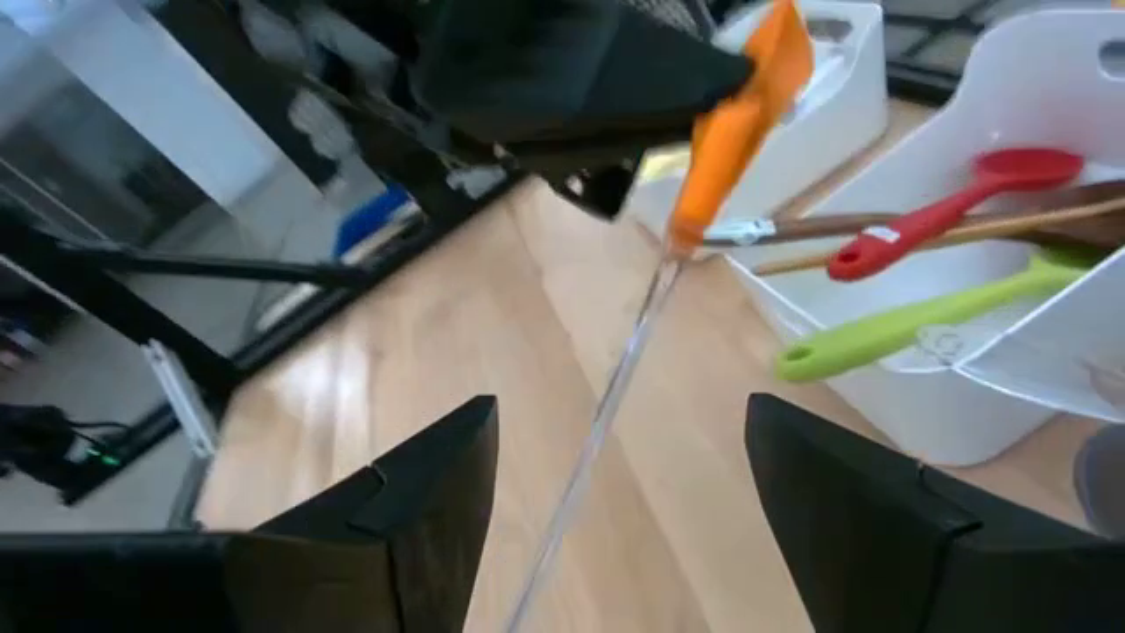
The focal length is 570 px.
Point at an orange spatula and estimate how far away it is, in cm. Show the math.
Pixel: (732, 129)
Opposite edges: (710, 112), (760, 145)
Apparent size = sqrt((760 - 710)^2 + (145 - 112)^2) = 60 px
True size: about 1.3 cm
Distance from the camera = focal length * true size / apparent size = 570 * 1.3 / 60 = 12.3 cm
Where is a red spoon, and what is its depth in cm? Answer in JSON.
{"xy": [1009, 169], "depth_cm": 28.1}
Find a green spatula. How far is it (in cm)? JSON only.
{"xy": [853, 343], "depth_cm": 18.9}
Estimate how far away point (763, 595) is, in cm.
24.5
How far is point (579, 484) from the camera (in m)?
0.339
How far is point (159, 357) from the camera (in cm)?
65.7
